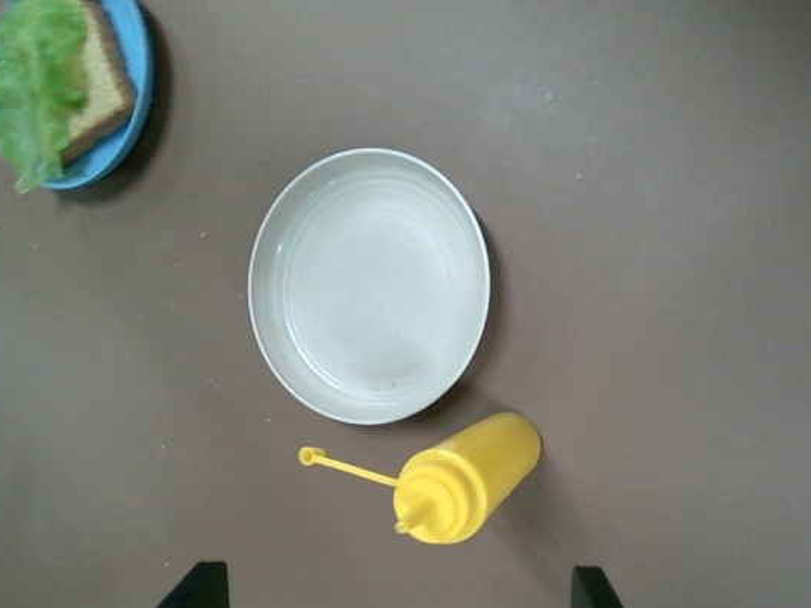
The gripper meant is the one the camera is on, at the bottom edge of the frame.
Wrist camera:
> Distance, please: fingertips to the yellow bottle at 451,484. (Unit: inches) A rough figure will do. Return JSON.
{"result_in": 4}
